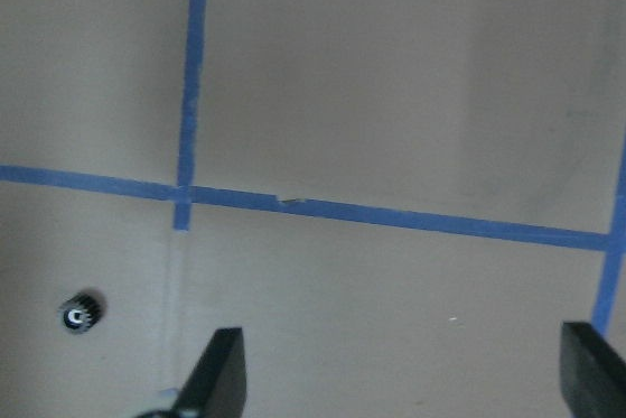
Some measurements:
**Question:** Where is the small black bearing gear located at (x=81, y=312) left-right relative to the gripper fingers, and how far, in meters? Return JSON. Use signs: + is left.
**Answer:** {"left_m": 0.181}

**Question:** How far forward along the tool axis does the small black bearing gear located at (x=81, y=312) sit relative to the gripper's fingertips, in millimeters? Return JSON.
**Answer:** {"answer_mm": 147}

